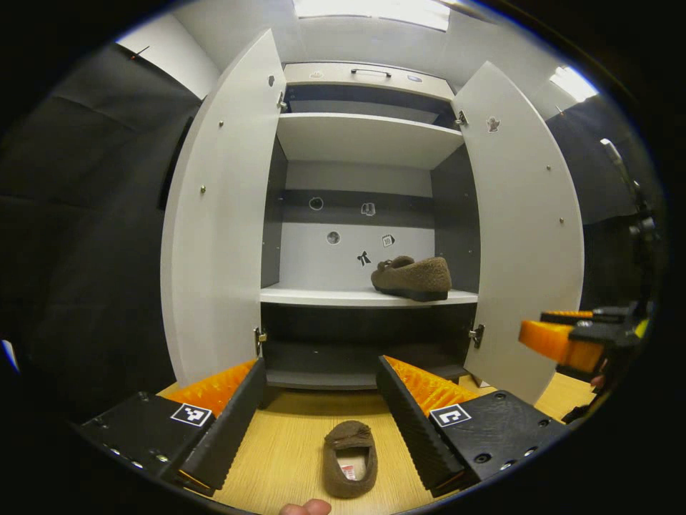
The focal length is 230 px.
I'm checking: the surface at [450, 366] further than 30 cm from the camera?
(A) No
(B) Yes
B
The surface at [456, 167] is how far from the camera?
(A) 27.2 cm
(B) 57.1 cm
B
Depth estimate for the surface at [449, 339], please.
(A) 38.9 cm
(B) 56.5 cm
B
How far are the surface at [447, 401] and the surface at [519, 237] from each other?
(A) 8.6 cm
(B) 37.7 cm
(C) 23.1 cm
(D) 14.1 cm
B
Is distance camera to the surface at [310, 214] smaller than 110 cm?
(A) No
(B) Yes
B
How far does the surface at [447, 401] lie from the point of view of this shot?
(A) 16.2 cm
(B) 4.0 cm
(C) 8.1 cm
C
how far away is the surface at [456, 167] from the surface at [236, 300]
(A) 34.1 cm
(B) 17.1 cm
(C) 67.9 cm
C
